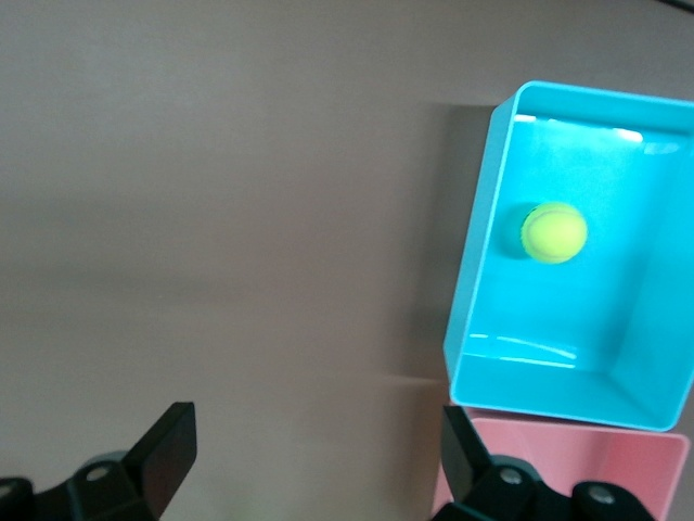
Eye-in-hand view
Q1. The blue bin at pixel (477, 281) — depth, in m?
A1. 0.402

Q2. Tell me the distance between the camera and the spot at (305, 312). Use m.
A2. 0.513

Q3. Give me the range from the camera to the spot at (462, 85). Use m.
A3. 0.446

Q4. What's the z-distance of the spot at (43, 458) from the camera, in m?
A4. 0.576

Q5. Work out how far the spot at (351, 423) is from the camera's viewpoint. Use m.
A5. 0.549

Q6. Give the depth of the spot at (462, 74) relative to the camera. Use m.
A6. 0.443

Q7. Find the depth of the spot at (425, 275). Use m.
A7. 0.499

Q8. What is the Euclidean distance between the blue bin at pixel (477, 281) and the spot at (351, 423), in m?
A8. 0.271

